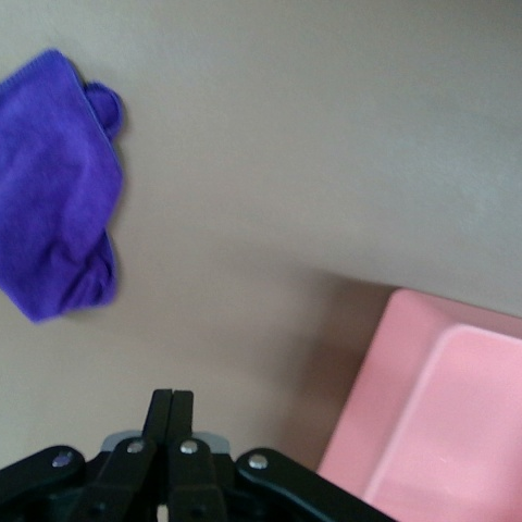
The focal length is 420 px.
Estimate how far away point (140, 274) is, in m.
0.372
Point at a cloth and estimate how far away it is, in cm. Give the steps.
Location: (44, 178)
Opposite edges: (36, 58), (57, 316)
Size in the image = sqrt((57 - 36)^2 + (316 - 58)^2) = 259 px
Physical size ≈ 20.6 cm
Distance from the camera = focal length * physical size / size in the image = 420 * 20.6 / 259 = 33.4 cm
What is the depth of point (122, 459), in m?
0.112
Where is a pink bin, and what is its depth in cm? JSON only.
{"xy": [440, 439], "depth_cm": 40.1}
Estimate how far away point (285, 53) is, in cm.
31.7
